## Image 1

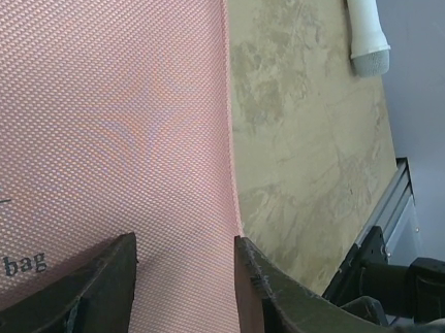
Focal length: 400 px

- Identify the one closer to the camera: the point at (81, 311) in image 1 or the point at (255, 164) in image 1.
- The point at (81, 311) in image 1 is closest.
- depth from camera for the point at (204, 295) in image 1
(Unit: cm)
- I'd estimate 16.2 centimeters.
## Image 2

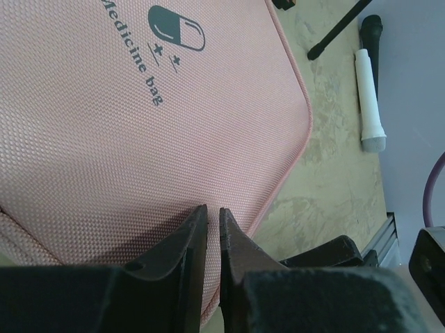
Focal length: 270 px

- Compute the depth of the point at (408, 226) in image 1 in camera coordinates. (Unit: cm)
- Maybe 72.5 centimeters.
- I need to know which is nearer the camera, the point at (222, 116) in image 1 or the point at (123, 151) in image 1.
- Pretty sure it's the point at (123, 151) in image 1.
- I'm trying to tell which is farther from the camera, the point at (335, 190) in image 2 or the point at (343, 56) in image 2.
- Probably the point at (343, 56) in image 2.
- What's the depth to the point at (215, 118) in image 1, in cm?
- Roughly 17.6 centimeters from the viewpoint.
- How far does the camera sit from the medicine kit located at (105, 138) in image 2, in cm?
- Roughly 11.5 centimeters from the viewpoint.
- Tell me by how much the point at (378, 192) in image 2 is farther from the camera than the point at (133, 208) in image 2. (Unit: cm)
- That's about 55.0 centimeters.
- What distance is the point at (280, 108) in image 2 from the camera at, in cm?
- About 21.7 centimeters from the camera.
